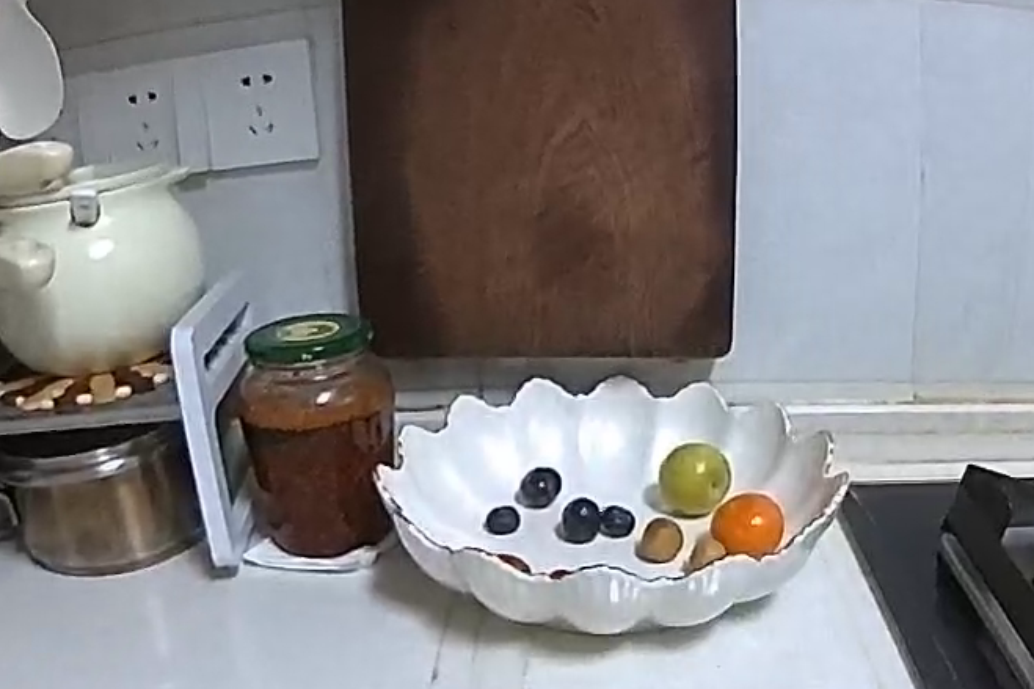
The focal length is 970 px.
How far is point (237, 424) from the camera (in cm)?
61.3
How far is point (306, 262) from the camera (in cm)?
70.7
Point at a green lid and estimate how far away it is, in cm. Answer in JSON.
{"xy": [309, 338], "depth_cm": 59.4}
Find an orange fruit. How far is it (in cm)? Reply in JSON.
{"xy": [750, 521], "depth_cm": 56.5}
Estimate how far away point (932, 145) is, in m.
0.635
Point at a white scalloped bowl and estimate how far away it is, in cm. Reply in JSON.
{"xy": [612, 597], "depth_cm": 47.0}
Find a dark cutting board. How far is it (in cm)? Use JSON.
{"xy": [535, 90], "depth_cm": 61.7}
